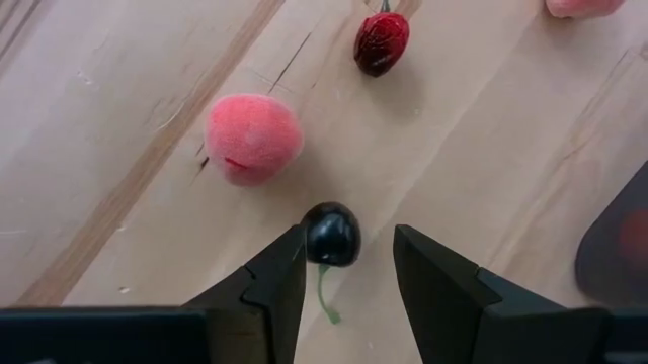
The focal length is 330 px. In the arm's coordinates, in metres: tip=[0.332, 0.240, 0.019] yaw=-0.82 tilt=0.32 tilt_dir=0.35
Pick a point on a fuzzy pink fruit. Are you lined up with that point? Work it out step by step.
Fuzzy pink fruit: pixel (253, 131)
Going straight down, the gripper lands at: (348, 234)
Offset right in the picture: about -0.033 m
Offset up in the picture: about 0.036 m
Picture right, in the arm's axes = (cos(yaw), sin(yaw)) = (cos(-0.82), sin(-0.82)) = (0.682, -0.731)
Picture up, in the arm's axes = (-sin(yaw), cos(yaw)) = (0.731, 0.682)
Move = offset right * picture right + offset up * picture up = -0.033 * (0.682, -0.731) + 0.036 * (0.731, 0.682) = (0.004, 0.049) m
Goal = tip + move = (0.332, 0.240) + (0.004, 0.049) = (0.336, 0.289) m
Length of the move = sqrt(0.004^2 + 0.049^2) = 0.049 m
Lined up (within 0.02 m)? 0.049 >= 0.02, so no
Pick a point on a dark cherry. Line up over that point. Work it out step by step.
Dark cherry: pixel (334, 241)
Going straight down, the gripper lands at: (348, 234)
Offset right in the picture: about -0.005 m
Offset up in the picture: about -0.002 m
Picture right, in the arm's axes = (cos(yaw), sin(yaw)) = (cos(-0.82), sin(-0.82)) = (0.682, -0.731)
Picture up, in the arm's axes = (-sin(yaw), cos(yaw)) = (0.731, 0.682)
Move = offset right * picture right + offset up * picture up = -0.005 * (0.682, -0.731) + (-0.002) * (0.731, 0.682) = (-0.005, 0.002) m
Goal = tip + move = (0.332, 0.240) + (-0.005, 0.002) = (0.327, 0.242) m
Length of the move = sqrt((-0.005)^2 + 0.002^2) = 0.005 m
Lined up already (within 0.02 m)? 0.005 < 0.02, so yes
